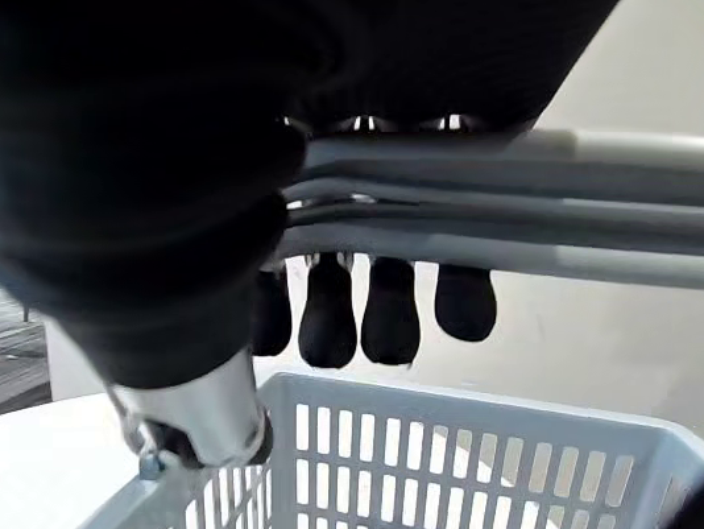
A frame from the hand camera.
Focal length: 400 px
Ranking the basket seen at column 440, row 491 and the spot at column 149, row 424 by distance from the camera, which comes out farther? The basket seen at column 440, row 491.
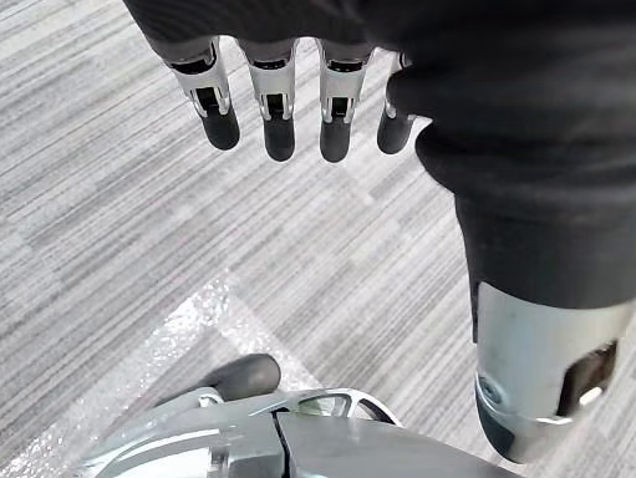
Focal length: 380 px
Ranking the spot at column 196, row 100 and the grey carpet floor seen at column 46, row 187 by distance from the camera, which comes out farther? The grey carpet floor seen at column 46, row 187.
